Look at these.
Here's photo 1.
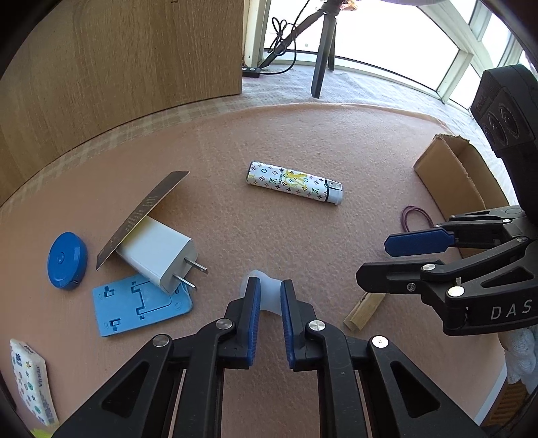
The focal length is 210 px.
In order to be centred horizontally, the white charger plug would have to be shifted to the right.
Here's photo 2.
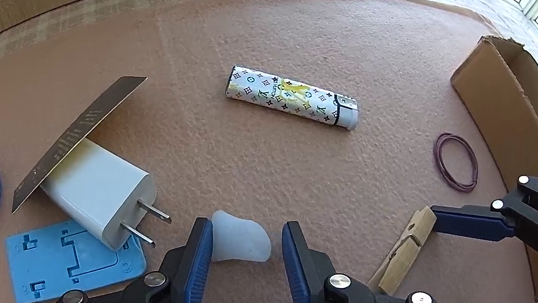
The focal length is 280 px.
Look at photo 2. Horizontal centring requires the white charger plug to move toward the right.
